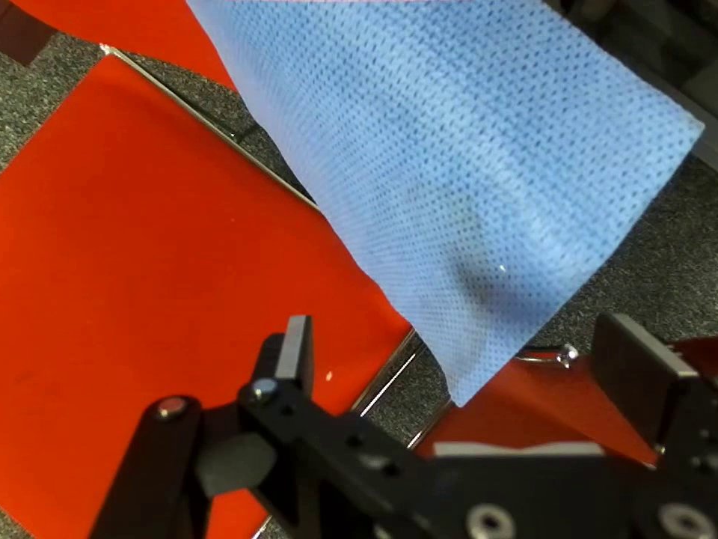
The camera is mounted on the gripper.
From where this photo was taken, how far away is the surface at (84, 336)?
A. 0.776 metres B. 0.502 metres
B. 0.502 metres

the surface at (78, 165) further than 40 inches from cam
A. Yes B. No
B. No

